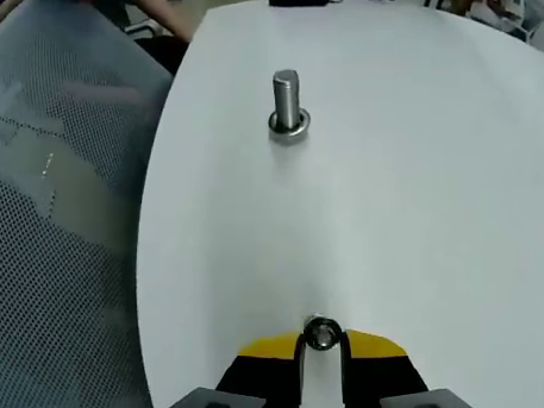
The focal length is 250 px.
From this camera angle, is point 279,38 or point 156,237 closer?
point 156,237

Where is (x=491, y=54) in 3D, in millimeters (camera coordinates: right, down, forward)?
(420, -325, 293)

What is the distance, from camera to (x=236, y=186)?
0.217 meters

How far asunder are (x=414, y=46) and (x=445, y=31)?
15.6 cm

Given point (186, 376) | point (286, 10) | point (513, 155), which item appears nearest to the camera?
point (186, 376)

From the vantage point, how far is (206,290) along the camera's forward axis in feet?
0.600

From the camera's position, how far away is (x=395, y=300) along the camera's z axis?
16.0 centimetres

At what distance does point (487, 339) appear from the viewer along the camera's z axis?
0.425 ft

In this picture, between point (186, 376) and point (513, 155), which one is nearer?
point (186, 376)

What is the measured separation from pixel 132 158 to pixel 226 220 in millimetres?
151

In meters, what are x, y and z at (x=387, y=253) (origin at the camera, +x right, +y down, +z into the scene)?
(0.088, 0.038, 0.176)

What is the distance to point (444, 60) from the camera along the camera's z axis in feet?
0.902

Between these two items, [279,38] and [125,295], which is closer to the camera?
[125,295]

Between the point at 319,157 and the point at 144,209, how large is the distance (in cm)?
17.1

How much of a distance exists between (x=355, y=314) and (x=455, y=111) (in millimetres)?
260

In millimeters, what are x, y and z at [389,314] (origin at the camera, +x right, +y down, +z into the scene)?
(85, 81, 157)

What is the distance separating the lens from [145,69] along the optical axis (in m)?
0.273

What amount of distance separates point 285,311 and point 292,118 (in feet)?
0.503

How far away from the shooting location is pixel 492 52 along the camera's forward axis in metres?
0.295

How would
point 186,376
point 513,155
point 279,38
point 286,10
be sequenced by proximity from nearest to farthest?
point 186,376
point 513,155
point 279,38
point 286,10

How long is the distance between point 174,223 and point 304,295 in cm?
12.6

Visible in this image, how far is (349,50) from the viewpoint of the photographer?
0.948ft

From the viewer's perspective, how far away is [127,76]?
25.0 centimetres
